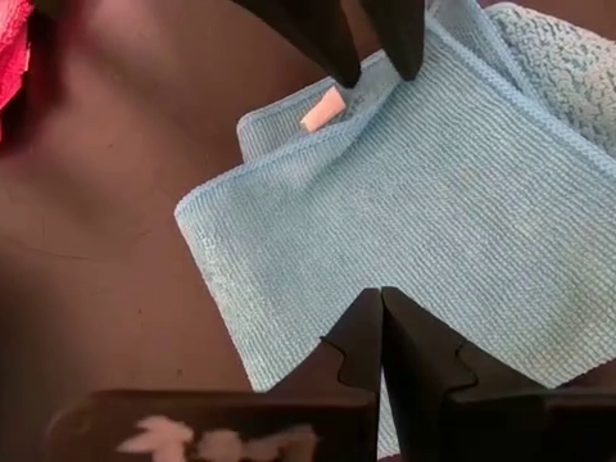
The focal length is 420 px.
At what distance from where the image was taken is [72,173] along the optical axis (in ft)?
0.965

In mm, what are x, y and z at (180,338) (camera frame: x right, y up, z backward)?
(-66, -56, -222)

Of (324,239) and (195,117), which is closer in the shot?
(324,239)

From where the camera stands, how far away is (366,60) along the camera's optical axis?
0.184 meters

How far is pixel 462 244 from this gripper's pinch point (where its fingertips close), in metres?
0.061

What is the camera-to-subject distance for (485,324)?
0.142 m

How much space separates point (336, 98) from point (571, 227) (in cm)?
10.8

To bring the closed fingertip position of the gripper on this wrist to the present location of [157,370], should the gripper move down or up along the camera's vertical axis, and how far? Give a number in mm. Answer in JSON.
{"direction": "down", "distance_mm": 55}

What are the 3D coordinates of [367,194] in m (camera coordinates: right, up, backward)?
(0.025, 0.015, -0.175)

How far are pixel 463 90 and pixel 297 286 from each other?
0.106 meters

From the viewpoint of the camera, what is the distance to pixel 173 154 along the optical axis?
0.250m

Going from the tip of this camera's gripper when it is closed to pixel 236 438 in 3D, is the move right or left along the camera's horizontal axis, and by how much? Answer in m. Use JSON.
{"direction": "left", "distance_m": 0.025}

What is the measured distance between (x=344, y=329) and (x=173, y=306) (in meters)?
0.171

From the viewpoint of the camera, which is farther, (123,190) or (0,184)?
(0,184)

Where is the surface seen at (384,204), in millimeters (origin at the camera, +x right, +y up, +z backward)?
(32, 11, -170)

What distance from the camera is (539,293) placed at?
13.5 cm

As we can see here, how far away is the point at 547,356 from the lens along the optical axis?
129mm

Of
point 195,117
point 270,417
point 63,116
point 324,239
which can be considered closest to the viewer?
point 270,417

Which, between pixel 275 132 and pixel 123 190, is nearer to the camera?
pixel 275 132

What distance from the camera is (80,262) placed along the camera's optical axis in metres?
0.272

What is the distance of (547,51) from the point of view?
0.148 meters

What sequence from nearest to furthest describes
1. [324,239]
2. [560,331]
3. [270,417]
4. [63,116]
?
[270,417]
[560,331]
[324,239]
[63,116]

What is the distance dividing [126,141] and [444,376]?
0.265 metres

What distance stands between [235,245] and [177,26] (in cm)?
16.5

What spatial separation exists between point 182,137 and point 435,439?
0.745 ft

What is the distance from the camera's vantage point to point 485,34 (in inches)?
6.28

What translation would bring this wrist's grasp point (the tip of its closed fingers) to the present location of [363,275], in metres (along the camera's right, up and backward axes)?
(0.005, 0.001, -0.062)
